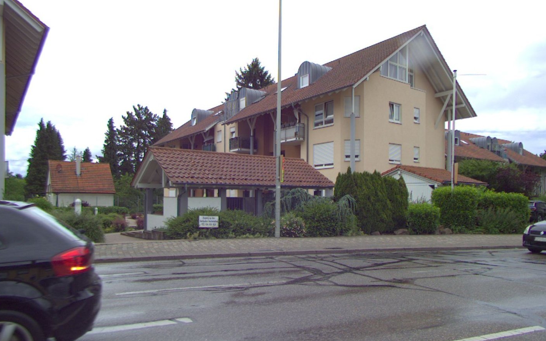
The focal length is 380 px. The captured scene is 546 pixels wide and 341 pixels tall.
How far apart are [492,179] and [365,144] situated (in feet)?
52.9

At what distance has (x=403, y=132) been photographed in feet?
92.7

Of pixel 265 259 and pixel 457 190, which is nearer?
pixel 265 259

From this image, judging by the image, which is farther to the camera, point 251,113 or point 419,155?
point 251,113

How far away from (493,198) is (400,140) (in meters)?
10.7

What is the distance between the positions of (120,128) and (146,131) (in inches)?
212

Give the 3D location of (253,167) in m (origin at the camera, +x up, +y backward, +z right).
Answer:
(0.12, -17.05, -0.88)

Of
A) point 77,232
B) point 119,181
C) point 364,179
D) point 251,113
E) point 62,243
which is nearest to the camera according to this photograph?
point 62,243

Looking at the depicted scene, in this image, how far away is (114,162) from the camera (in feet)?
226

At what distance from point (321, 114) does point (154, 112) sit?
55.9 m

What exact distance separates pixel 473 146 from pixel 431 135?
27.1 meters

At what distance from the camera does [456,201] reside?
17.4 meters

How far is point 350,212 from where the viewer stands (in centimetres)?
1515

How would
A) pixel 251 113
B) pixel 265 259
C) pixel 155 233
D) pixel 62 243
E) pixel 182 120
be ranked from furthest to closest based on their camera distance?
pixel 182 120 > pixel 251 113 > pixel 265 259 > pixel 155 233 > pixel 62 243

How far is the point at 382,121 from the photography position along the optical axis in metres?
26.8

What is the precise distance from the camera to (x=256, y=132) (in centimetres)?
3521

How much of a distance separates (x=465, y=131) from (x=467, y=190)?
4981 cm

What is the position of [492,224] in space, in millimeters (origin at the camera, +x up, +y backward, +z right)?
(-2285, -17167, 9503)

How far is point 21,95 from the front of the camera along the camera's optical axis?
24.4 m

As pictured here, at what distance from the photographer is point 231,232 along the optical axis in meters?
13.2

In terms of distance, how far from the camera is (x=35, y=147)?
208ft

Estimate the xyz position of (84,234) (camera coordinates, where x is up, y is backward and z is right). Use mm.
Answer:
(-502, -2987, -1546)

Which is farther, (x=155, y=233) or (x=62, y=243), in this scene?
(x=155, y=233)
